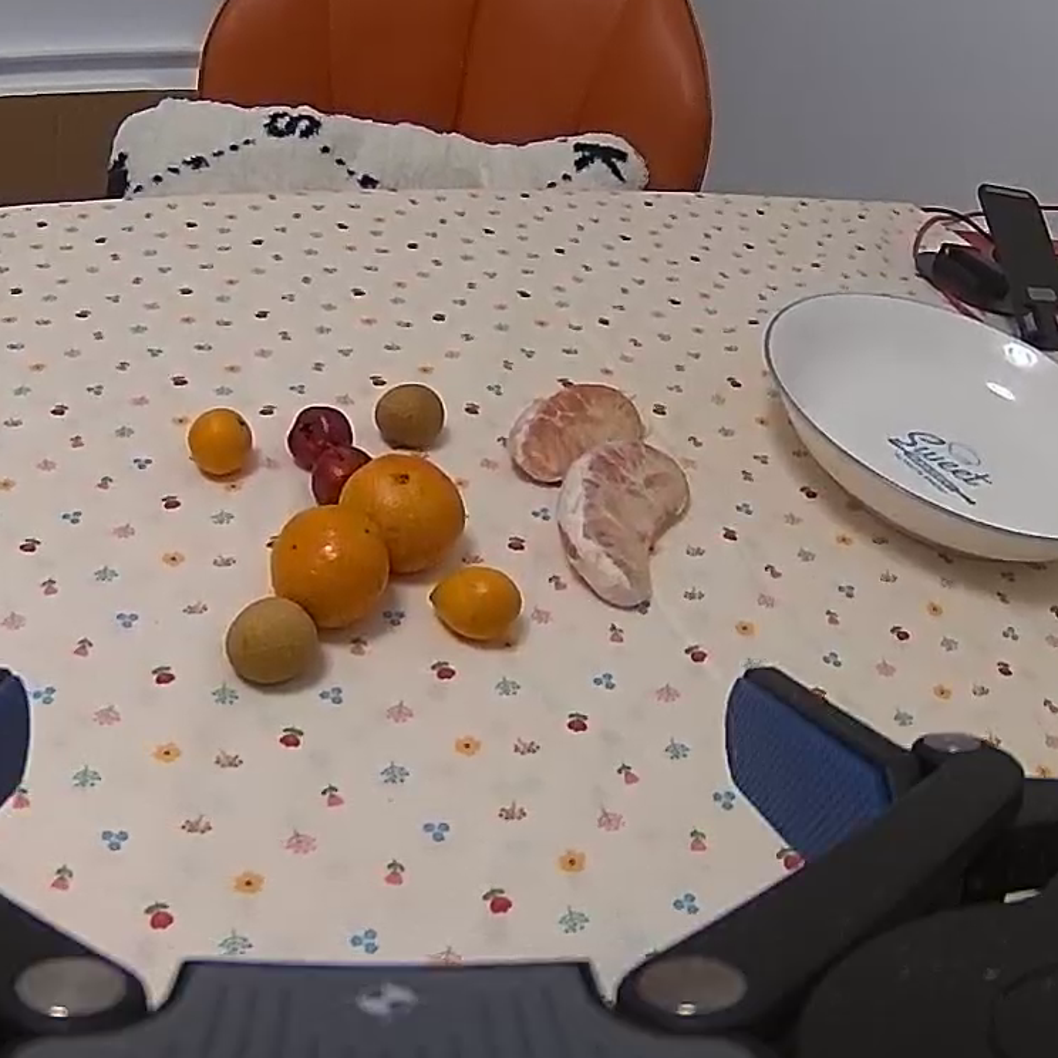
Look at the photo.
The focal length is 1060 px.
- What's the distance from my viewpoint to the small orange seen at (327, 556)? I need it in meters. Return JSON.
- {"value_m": 0.332}
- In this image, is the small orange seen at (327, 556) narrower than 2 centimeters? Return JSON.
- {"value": false}
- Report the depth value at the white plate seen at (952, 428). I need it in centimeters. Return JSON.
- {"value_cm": 47.9}
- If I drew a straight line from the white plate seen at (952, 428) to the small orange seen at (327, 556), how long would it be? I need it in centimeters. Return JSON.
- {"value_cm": 33.9}
